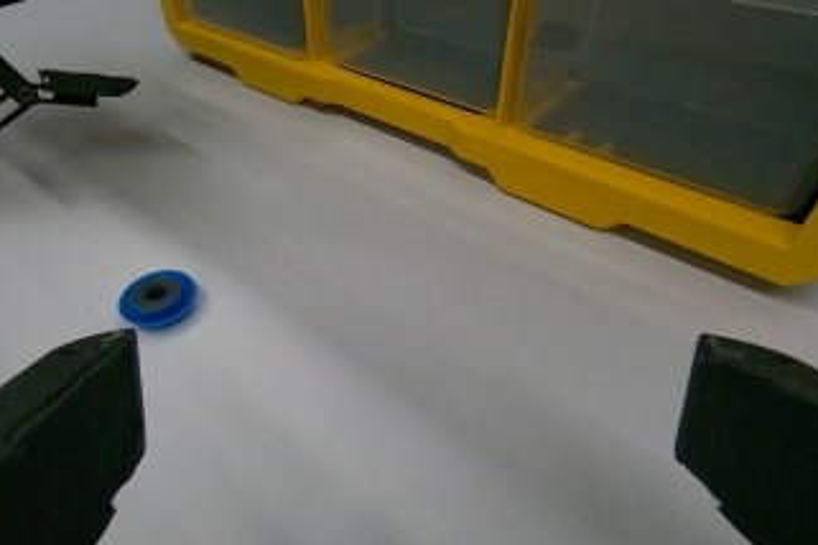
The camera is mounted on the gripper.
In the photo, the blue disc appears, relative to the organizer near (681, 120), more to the left.
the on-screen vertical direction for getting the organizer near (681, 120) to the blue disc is down
